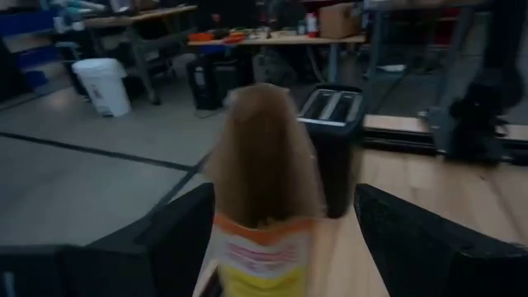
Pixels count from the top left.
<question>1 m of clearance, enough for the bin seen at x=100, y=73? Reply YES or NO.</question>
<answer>YES</answer>
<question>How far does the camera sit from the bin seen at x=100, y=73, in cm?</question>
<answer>280.0 cm</answer>
